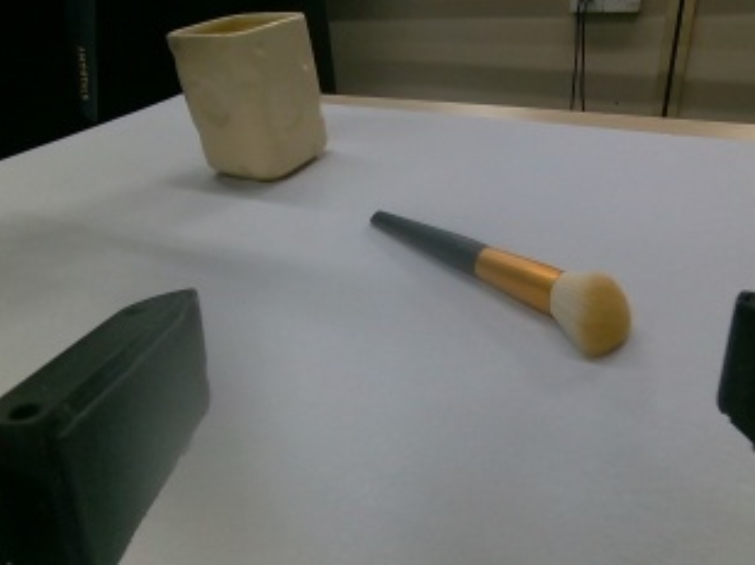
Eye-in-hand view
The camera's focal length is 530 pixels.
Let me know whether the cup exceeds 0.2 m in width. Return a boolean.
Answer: false
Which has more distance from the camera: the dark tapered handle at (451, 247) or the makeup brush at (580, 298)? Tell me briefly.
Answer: the dark tapered handle
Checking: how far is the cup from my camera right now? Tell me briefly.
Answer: Estimated at 0.352 m.
